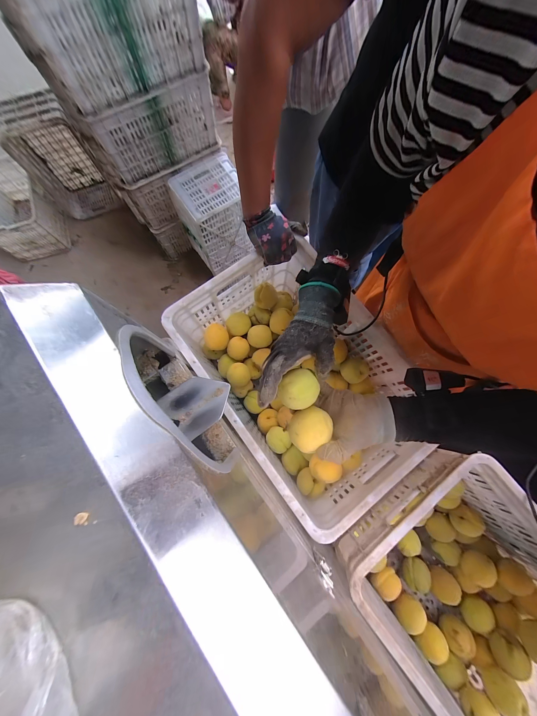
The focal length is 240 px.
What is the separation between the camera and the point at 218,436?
14.77 inches

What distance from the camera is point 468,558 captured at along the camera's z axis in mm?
582

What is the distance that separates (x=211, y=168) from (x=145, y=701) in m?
1.666

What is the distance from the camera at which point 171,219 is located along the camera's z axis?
145.4 cm

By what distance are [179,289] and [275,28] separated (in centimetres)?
147.2

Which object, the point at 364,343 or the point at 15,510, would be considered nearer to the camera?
the point at 15,510

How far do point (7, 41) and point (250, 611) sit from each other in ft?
9.850

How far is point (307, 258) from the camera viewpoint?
56.9 centimetres

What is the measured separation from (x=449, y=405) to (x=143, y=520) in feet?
1.237

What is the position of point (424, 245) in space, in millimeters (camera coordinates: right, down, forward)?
(177, -129, 268)

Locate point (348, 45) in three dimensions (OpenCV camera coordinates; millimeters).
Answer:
(246, -958, 722)

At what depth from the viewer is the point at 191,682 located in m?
0.131

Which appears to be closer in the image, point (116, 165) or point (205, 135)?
point (116, 165)

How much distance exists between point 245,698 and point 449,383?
1.217 feet

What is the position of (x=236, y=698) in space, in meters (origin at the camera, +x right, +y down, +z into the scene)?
(-0.018, 0.192, 0.133)

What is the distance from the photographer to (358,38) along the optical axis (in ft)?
2.314

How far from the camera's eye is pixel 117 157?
102.9 centimetres

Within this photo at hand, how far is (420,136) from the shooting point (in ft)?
0.725

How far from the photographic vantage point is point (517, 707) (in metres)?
0.478

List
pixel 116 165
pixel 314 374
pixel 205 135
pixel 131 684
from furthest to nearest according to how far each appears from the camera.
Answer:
pixel 205 135 → pixel 116 165 → pixel 314 374 → pixel 131 684

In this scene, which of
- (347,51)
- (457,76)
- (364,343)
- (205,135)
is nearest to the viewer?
(457,76)

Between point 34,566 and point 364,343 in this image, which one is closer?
point 34,566

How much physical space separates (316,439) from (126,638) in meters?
0.256
